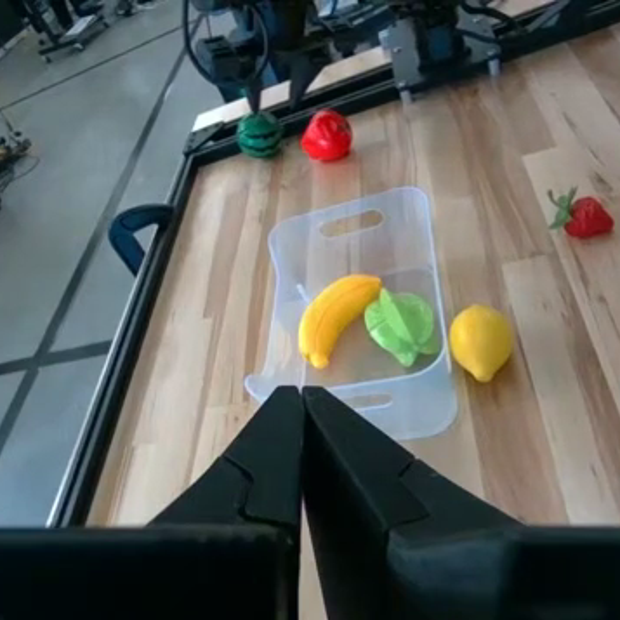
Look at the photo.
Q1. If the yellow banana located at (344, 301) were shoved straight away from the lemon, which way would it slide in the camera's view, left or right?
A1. Left

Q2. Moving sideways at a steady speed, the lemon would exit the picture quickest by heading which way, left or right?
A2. Right

